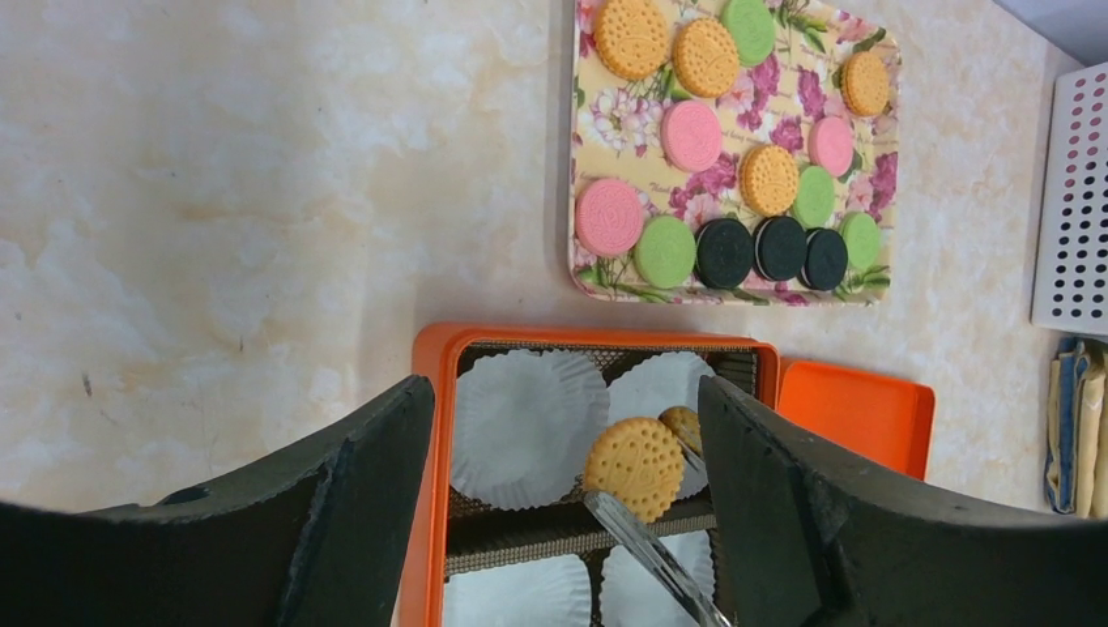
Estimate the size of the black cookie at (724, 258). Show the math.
Real size: about 4.5 cm
Edges: (722, 289), (728, 219)
Size in the image = sqrt((728 - 722)^2 + (289 - 219)^2) = 70 px
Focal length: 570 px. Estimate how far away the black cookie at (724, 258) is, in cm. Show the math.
Depth = focal length * real size / size in the image = 570 * 4.5 / 70 = 36.6 cm
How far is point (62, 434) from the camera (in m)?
0.222
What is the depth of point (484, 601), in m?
0.305
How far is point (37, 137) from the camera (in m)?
0.214
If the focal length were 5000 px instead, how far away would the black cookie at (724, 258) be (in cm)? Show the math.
Depth = focal length * real size / size in the image = 5000 * 4.5 / 70 = 321.4 cm
